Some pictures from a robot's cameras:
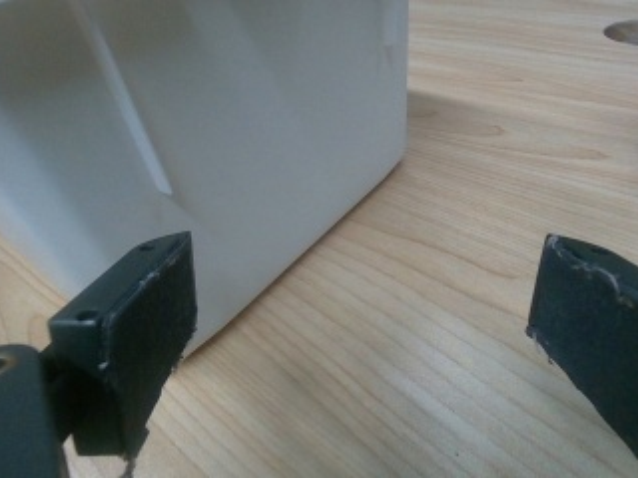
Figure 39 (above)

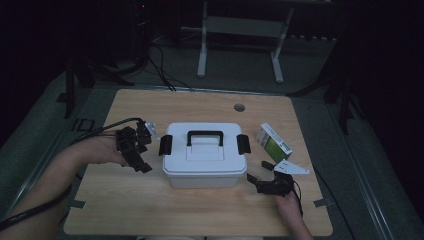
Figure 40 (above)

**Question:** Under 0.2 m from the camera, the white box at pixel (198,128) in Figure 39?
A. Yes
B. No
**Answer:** A. Yes

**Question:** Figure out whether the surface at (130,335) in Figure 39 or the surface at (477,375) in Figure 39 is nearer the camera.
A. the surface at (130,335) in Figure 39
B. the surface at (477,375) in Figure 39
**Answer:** A. the surface at (130,335) in Figure 39

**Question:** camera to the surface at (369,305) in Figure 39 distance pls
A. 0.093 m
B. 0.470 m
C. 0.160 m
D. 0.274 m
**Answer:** C. 0.160 m

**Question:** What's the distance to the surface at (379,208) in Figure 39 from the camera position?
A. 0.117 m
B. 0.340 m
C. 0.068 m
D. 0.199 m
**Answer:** D. 0.199 m

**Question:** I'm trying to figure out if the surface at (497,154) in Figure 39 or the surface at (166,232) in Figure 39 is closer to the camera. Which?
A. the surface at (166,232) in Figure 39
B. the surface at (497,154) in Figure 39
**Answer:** A. the surface at (166,232) in Figure 39

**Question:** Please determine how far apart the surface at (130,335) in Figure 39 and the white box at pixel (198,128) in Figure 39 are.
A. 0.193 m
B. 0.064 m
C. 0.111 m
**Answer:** B. 0.064 m

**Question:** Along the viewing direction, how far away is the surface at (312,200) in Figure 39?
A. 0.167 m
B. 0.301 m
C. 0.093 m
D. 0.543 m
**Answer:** A. 0.167 m

